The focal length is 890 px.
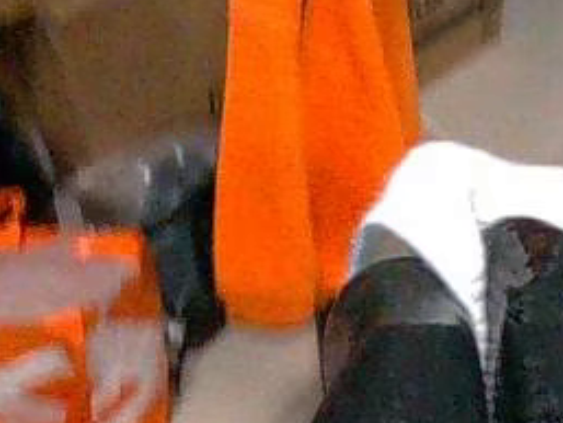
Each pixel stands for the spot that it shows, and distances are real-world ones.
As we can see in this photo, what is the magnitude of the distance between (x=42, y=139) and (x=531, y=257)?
1.09 metres

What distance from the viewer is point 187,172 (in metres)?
1.13

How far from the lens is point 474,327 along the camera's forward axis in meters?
0.08

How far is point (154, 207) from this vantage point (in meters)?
1.10

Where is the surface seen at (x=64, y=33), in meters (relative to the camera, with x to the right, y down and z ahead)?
(-0.234, -0.194, 1.011)

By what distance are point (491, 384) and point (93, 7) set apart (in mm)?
1000

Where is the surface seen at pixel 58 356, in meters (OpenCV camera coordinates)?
(-0.198, 0.131, 0.833)

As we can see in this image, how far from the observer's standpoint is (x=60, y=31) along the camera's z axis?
1.00 metres

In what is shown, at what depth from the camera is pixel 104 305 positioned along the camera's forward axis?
2.711ft

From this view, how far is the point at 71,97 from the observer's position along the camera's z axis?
1052 mm

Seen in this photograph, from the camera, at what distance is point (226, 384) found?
41.83 inches

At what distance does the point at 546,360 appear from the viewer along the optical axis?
0.07 metres

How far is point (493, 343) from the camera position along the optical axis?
0.07 m

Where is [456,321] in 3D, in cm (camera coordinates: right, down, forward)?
(1.5, 0.9, 7.6)
